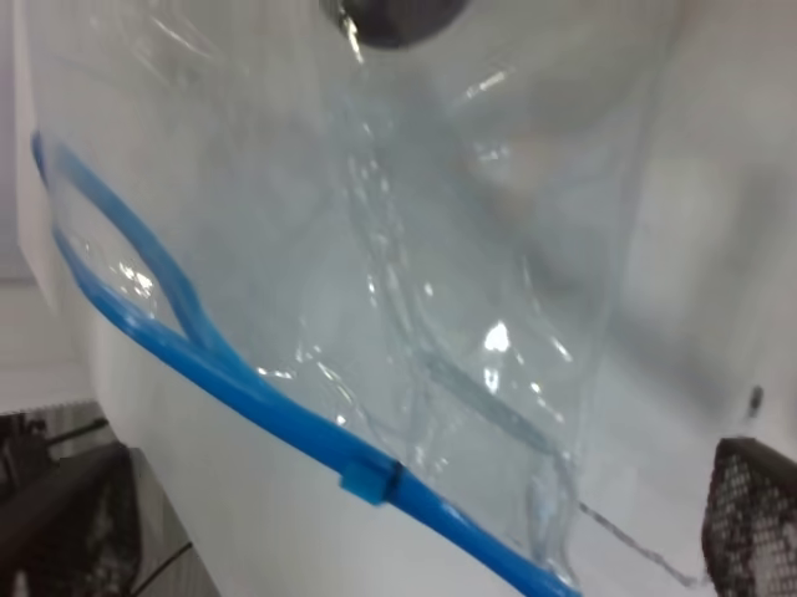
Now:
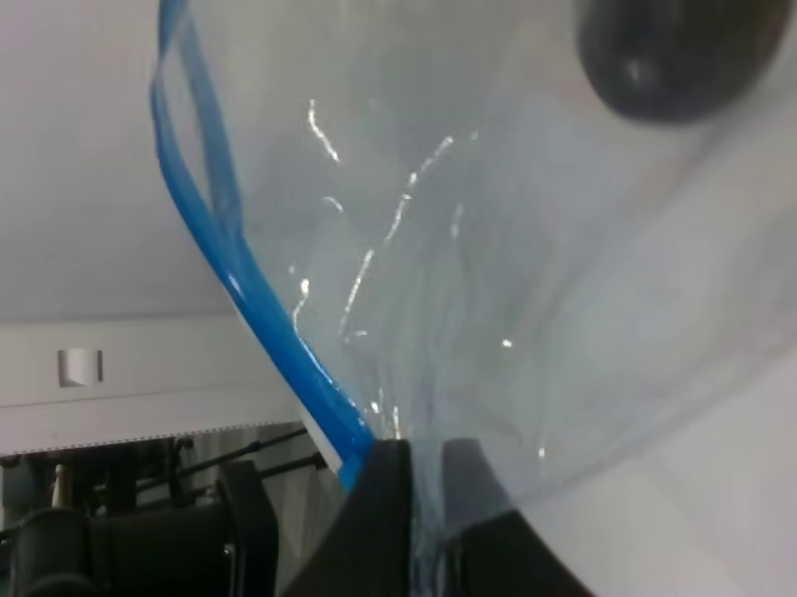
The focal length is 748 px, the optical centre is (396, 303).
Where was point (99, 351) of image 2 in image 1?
out of view
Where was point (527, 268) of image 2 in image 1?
[268, 219]
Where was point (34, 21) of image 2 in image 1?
out of view
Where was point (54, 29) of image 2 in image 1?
out of view
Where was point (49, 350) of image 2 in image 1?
out of view
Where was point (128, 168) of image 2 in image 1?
out of view
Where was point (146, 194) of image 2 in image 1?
out of view
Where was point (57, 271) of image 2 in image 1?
out of view
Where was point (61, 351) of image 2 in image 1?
out of view
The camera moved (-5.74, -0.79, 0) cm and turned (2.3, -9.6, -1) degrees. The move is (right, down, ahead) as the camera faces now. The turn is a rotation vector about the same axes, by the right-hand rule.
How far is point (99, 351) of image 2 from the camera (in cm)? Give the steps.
Same point in image 1: out of view, so can't triangulate
Depth ≈ 136.5 cm
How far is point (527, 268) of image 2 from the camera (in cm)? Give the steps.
Same point in image 1: (268, 219)
Lens distortion: small
Without the rotation = (268, 219) rotated by (-2.3, 9.6, 1) degrees = (396, 249)
Shift in x = 396 - 527 = -131 px
Pixels from centre = 396 - 396 = 0 px
Depth = (focal length * move right - pixels from centre * move ahead) / shift = (748 * (-5.74) - 0 * 0) / (-131) = (-4293.52 - 0) / (-131) = -4293.52 / (-131) = 32.8 cm
